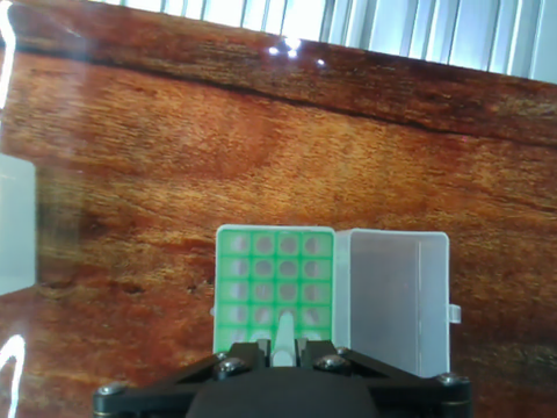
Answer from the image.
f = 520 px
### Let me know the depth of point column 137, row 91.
About 590 millimeters

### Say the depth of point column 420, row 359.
About 557 millimeters

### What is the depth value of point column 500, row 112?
About 575 millimeters

